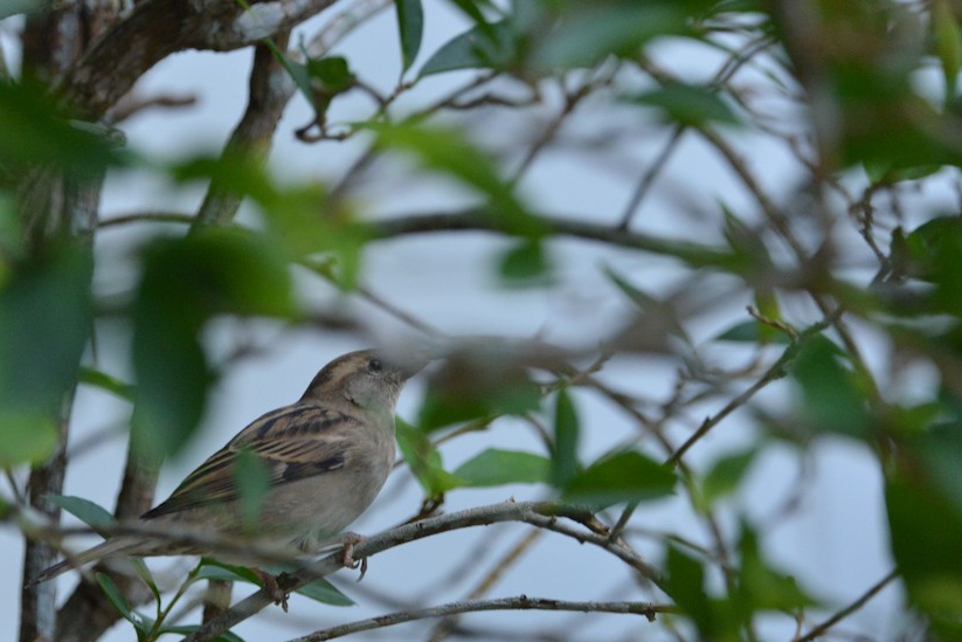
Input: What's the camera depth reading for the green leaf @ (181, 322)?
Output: 54 centimeters
